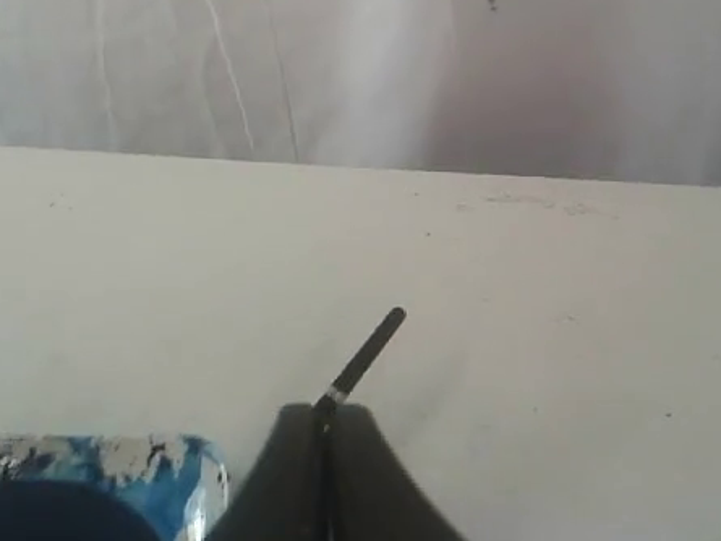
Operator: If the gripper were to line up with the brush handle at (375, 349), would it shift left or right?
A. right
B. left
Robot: A
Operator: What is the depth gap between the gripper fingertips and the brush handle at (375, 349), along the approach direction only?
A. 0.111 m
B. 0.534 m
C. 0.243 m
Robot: C
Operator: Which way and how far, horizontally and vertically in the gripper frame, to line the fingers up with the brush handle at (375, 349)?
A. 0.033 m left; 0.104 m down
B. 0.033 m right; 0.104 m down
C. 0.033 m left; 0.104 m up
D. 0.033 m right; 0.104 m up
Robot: B
